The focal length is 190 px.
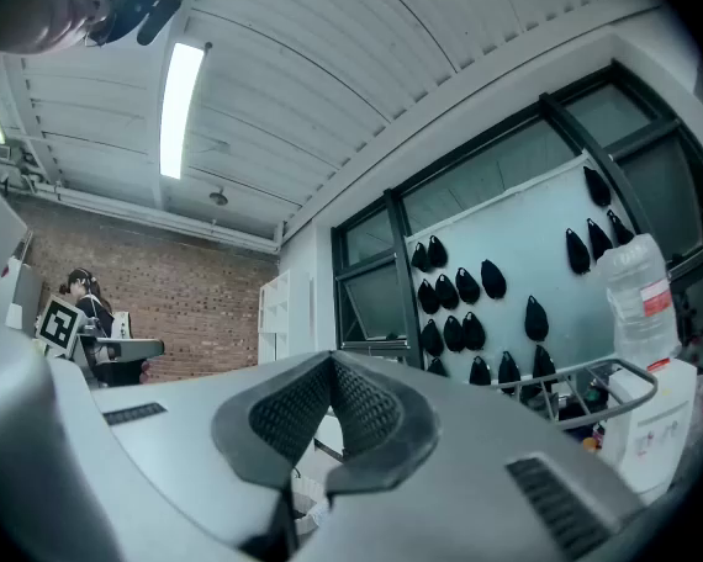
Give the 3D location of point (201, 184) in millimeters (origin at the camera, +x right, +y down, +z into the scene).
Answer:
(-1791, -1138, 1641)

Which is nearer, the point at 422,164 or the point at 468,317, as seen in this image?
the point at 468,317

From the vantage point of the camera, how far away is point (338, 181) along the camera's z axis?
1.880m

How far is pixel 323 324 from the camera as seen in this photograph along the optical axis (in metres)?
2.003

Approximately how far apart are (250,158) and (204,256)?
1.581 metres

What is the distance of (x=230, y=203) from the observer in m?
2.089

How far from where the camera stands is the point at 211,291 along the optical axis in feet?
7.134

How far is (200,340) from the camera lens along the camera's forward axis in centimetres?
194.3

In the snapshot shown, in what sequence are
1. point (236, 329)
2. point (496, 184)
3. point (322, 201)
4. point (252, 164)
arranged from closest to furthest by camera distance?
point (496, 184)
point (252, 164)
point (322, 201)
point (236, 329)

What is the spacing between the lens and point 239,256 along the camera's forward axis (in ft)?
8.393

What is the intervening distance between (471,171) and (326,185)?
1536 millimetres

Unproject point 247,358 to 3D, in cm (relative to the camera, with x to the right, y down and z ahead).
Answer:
(-143.6, 112.0, 231.9)

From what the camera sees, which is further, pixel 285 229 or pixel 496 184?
pixel 285 229

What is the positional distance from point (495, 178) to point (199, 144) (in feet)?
8.826

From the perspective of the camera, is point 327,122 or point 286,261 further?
point 286,261

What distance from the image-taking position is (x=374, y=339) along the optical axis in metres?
2.135

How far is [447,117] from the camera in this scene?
1055mm

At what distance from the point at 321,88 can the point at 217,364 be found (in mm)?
3205

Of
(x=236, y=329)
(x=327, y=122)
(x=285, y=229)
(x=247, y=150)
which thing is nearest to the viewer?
(x=327, y=122)

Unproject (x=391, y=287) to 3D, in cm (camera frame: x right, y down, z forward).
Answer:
(40.6, 7.1, 188.3)

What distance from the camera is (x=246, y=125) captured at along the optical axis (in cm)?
114.3

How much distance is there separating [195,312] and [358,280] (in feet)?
7.098

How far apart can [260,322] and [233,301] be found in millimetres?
508
